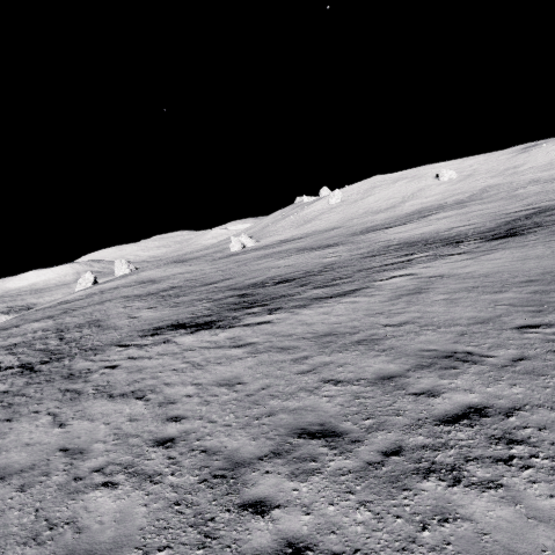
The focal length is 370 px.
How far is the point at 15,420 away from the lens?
11403 millimetres

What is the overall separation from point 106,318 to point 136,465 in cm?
2495

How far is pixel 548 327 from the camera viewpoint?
32.5 feet

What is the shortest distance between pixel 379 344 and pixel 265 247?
186 feet

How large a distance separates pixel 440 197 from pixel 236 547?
68.5m

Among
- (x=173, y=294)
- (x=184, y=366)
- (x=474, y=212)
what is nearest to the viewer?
(x=184, y=366)

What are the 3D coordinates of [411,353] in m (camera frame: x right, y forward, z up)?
(3.40, 10.06, -1.94)

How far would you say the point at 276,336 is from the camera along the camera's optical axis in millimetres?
14222

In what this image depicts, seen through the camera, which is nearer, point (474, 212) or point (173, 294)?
point (173, 294)

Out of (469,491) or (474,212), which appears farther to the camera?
(474,212)

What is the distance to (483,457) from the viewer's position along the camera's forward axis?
594cm

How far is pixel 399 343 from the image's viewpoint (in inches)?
431

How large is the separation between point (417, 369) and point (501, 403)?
2133 millimetres

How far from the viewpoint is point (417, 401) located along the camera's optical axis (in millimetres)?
7788

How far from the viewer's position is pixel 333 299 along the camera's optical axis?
18.1m

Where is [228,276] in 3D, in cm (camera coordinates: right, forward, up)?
(-543, 3987, 17)

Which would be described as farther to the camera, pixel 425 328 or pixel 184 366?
pixel 184 366

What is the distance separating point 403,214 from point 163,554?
193 feet

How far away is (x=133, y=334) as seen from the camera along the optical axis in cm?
2077

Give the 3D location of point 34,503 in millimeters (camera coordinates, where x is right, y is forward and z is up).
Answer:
(-4653, 6955, -4290)

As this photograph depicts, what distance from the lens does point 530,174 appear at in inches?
2421

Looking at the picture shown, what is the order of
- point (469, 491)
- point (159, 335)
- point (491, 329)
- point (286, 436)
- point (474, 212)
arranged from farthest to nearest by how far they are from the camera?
1. point (474, 212)
2. point (159, 335)
3. point (491, 329)
4. point (286, 436)
5. point (469, 491)

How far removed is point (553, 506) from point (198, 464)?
534 cm
